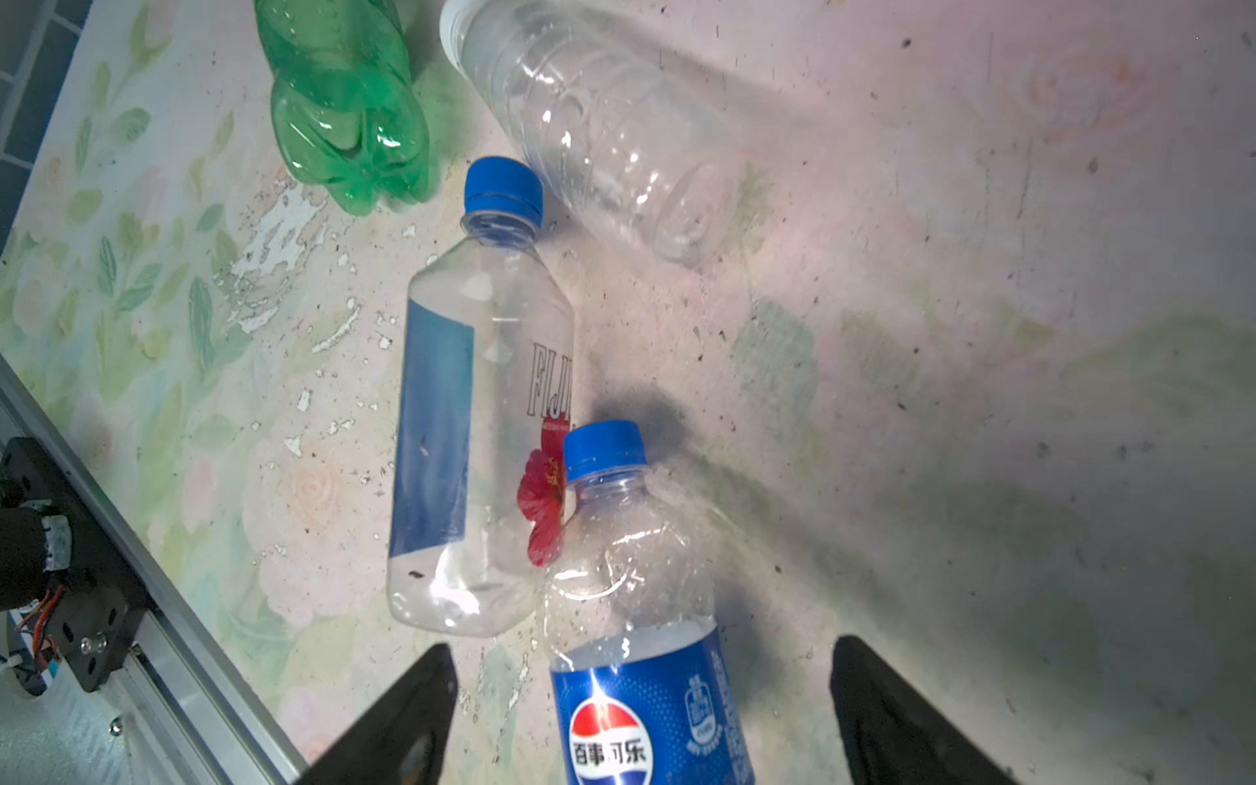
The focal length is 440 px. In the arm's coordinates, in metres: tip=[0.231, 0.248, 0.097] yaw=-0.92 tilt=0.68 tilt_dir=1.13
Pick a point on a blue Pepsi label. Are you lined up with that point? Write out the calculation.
Blue Pepsi label: pixel (647, 715)
Where the gripper would land if it went straight down: (680, 609)
Gap right in the picture ≈ -0.007 m
Gap up in the picture ≈ -0.024 m
Picture right, in the arm's axes = (cos(yaw), sin(yaw)) = (cos(-0.92), sin(-0.92)) = (0.606, -0.796)
Picture up, in the arm's axes = (-sin(yaw), cos(yaw)) = (0.796, 0.606)
Move = gap right * picture right + gap up * picture up = -0.007 * (0.606, -0.796) + (-0.024) * (0.796, 0.606) = (-0.023, -0.009) m
Target = tip + move = (0.231, 0.248) + (-0.023, -0.009) = (0.208, 0.239) m
Length of the move = sqrt((-0.023)^2 + (-0.009)^2) = 0.025 m
Lined up (within 0.02 m)? 0.025 >= 0.02, so no
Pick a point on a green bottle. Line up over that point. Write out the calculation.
Green bottle: pixel (347, 116)
Where the gripper would land if it went straight down: (680, 609)
Gap right in the picture ≈ -0.141 m
Gap up in the picture ≈ 0.179 m
Picture right, in the arm's axes = (cos(yaw), sin(yaw)) = (cos(-0.92), sin(-0.92)) = (0.606, -0.796)
Picture up, in the arm's axes = (-sin(yaw), cos(yaw)) = (0.796, 0.606)
Move = gap right * picture right + gap up * picture up = -0.141 * (0.606, -0.796) + 0.179 * (0.796, 0.606) = (0.057, 0.221) m
Target = tip + move = (0.231, 0.248) + (0.057, 0.221) = (0.288, 0.469) m
Length of the move = sqrt(0.057^2 + 0.221^2) = 0.228 m
Lined up before the move (within 0.02 m)? 0.228 >= 0.02, so no
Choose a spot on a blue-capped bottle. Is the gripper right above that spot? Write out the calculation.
Blue-capped bottle: pixel (490, 320)
Where the gripper would land if it went straight down: (680, 609)
Gap right in the picture ≈ -0.065 m
Gap up in the picture ≈ 0.087 m
Picture right, in the arm's axes = (cos(yaw), sin(yaw)) = (cos(-0.92), sin(-0.92)) = (0.606, -0.796)
Picture up, in the arm's axes = (-sin(yaw), cos(yaw)) = (0.796, 0.606)
Move = gap right * picture right + gap up * picture up = -0.065 * (0.606, -0.796) + 0.087 * (0.796, 0.606) = (0.030, 0.104) m
Target = tip + move = (0.231, 0.248) + (0.030, 0.104) = (0.261, 0.352) m
Length of the move = sqrt(0.030^2 + 0.104^2) = 0.108 m
Lined up (within 0.02 m)? 0.108 >= 0.02, so no
